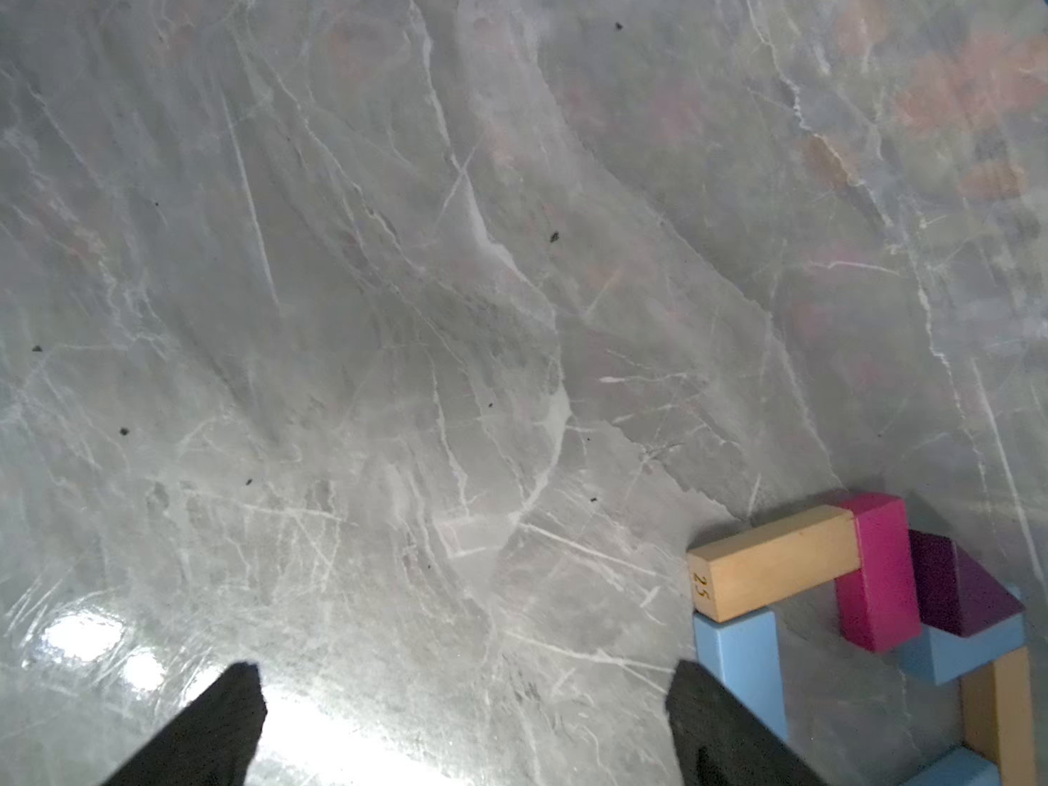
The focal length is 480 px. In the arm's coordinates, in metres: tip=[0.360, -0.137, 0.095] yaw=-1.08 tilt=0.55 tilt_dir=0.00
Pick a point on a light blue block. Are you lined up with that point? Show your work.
Light blue block: at (735, 646)
Spot straight below the gripper: (414, 565)
Gap right in the picture ~ 0.127 m
Gap up in the picture ~ -0.037 m
Picture right, in the arm's axes = (cos(yaw), sin(yaw)) = (cos(-1.08), sin(-1.08)) = (0.471, -0.882)
Picture up, in the arm's axes = (-sin(yaw), cos(yaw)) = (0.882, 0.471)
Move = gap right * picture right + gap up * picture up = 0.127 * (0.471, -0.882) + (-0.037) * (0.882, 0.471) = (0.027, -0.129) m
Target = tip + move = (0.360, -0.137) + (0.027, -0.129) = (0.387, -0.266) m
Distance to move = sqrt(0.027**2 + (-0.129)**2) = 0.132 m
Lined up (within 0.02 m)? 0.132 >= 0.02, so no
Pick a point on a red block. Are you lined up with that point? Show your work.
Red block: at (877, 593)
Spot straight below the gripper: (414, 565)
Gap right in the picture ~ 0.202 m
Gap up in the picture ~ -0.023 m
Picture right, in the arm's axes = (cos(yaw), sin(yaw)) = (cos(-1.08), sin(-1.08)) = (0.471, -0.882)
Picture up, in the arm's axes = (-sin(yaw), cos(yaw)) = (0.882, 0.471)
Move = gap right * picture right + gap up * picture up = 0.202 * (0.471, -0.882) + (-0.023) * (0.882, 0.471) = (0.075, -0.189) m
Target = tip + move = (0.360, -0.137) + (0.075, -0.189) = (0.435, -0.326) m
Distance to move = sqrt(0.075**2 + (-0.189)**2) = 0.203 m
Lined up (within 0.02 m)? 0.203 >= 0.02, so no
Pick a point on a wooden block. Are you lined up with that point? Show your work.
Wooden block: at (792, 553)
Spot straight below the gripper: (414, 565)
Gap right in the picture ~ 0.156 m
Gap up in the picture ~ -0.004 m
Picture right, in the arm's axes = (cos(yaw), sin(yaw)) = (cos(-1.08), sin(-1.08)) = (0.471, -0.882)
Picture up, in the arm's axes = (-sin(yaw), cos(yaw)) = (0.882, 0.471)
Move = gap right * picture right + gap up * picture up = 0.156 * (0.471, -0.882) + (-0.004) * (0.882, 0.471) = (0.070, -0.139) m
Target = tip + move = (0.360, -0.137) + (0.070, -0.139) = (0.430, -0.276) m
Distance to move = sqrt(0.070**2 + (-0.139)**2) = 0.156 m
Lined up (within 0.02 m)? 0.156 >= 0.02, so no
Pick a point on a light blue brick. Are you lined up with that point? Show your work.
Light blue brick: at (934, 654)
Spot straight below the gripper: (414, 565)
Gap right in the picture ~ 0.237 m
Gap up in the picture ~ -0.053 m
Picture right, in the arm's axes = (cos(yaw), sin(yaw)) = (cos(-1.08), sin(-1.08)) = (0.471, -0.882)
Picture up, in the arm's axes = (-sin(yaw), cos(yaw)) = (0.882, 0.471)
Move = gap right * picture right + gap up * picture up = 0.237 * (0.471, -0.882) + (-0.053) * (0.882, 0.471) = (0.065, -0.234) m
Target = tip + move = (0.360, -0.137) + (0.065, -0.234) = (0.425, -0.371) m
Distance to move = sqrt(0.065**2 + (-0.234)**2) = 0.243 m
Lined up (within 0.02 m)? 0.243 >= 0.02, so no
